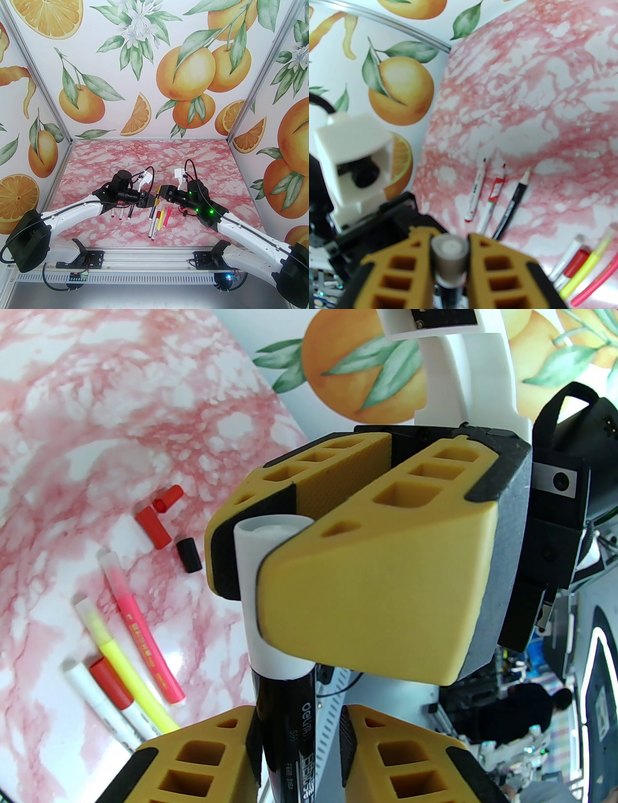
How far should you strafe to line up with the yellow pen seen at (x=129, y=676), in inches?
Left 4.5 inches
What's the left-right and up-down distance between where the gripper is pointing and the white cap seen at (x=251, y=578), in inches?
Left 0.1 inches, up 2.1 inches
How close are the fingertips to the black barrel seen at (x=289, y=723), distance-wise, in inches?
0.9 inches
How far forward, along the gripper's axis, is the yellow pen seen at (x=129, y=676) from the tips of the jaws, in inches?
3.3 inches
